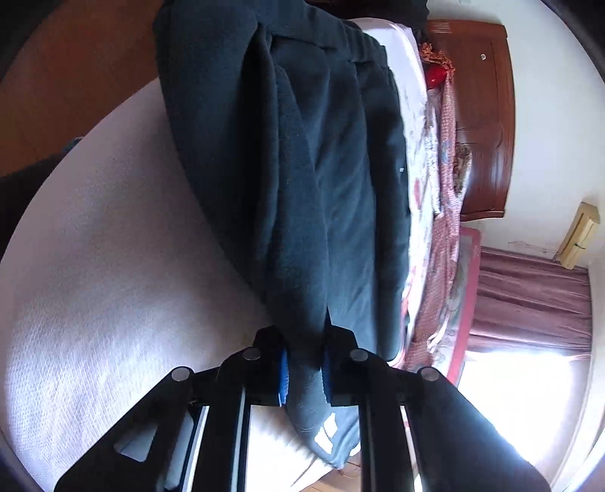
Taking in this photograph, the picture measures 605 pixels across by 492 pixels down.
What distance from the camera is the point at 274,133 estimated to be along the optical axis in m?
0.082

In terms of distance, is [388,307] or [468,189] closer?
[388,307]

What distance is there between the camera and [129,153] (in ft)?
0.198

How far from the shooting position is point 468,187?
1611 millimetres

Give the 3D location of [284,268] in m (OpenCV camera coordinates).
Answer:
(-0.007, 0.005, 0.092)

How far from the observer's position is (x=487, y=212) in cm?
170.7

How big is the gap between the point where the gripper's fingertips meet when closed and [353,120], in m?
0.133

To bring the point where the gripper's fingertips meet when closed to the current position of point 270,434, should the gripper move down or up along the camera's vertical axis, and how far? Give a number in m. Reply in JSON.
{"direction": "down", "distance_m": 0.123}

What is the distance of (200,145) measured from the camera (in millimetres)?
75

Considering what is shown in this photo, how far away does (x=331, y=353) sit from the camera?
3.37 inches

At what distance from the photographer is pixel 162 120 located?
0.221 ft

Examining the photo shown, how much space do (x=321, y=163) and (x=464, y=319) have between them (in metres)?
1.878

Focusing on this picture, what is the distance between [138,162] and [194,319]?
0.071m

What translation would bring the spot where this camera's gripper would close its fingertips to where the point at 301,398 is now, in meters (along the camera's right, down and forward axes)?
(0.000, 0.063, 0.007)

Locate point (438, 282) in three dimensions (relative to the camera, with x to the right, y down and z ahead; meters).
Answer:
(0.639, 0.130, 0.952)

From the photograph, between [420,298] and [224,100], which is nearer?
[224,100]

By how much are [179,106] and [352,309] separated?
20.9 centimetres

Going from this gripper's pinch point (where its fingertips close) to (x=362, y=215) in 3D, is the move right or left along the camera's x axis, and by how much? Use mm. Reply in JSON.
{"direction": "right", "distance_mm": 51}

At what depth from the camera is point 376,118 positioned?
0.166 metres

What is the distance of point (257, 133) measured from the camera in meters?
0.084

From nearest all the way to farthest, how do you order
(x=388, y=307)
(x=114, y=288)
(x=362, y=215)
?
1. (x=114, y=288)
2. (x=362, y=215)
3. (x=388, y=307)

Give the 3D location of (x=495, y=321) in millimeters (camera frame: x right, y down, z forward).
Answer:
(1959, 680, 1680)

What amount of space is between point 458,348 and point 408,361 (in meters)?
0.853

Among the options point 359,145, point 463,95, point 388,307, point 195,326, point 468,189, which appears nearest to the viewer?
point 195,326

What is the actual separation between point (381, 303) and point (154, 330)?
0.255 meters

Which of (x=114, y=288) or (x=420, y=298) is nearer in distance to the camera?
(x=114, y=288)

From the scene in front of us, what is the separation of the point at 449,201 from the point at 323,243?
1.188 m
